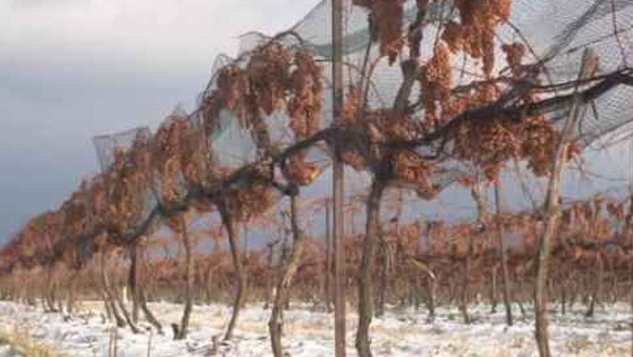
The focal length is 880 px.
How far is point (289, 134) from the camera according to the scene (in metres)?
9.89

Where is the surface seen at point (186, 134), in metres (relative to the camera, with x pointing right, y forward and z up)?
(-1.95, 13.02, 0.66)

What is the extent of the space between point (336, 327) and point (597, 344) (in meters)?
7.68

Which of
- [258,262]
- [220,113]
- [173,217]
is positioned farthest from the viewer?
[258,262]

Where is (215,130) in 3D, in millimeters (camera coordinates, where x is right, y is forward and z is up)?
(-1385, 11912, 661)

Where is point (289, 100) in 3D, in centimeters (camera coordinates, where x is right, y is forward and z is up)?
(-29, 958, 86)

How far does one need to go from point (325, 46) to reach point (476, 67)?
83.1 inches

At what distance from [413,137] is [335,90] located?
3.20 ft

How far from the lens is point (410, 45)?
7.66 metres

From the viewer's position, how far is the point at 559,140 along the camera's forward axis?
6.89 m

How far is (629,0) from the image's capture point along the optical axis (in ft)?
20.8

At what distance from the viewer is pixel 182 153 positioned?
13155 mm

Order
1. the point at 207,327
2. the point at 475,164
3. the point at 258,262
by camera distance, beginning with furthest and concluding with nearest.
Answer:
the point at 258,262, the point at 207,327, the point at 475,164

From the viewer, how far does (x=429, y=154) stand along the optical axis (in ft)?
25.2

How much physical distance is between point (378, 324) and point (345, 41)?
43.6 ft

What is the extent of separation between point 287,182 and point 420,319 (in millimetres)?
14769

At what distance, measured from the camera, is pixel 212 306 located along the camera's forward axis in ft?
129

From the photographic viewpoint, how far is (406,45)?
7.65 m

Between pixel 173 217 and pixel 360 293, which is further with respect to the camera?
pixel 173 217

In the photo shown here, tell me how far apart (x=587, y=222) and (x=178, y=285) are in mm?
32681

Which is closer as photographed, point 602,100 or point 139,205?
point 602,100

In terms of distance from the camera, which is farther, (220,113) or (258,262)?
(258,262)

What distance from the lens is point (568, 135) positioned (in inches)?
252
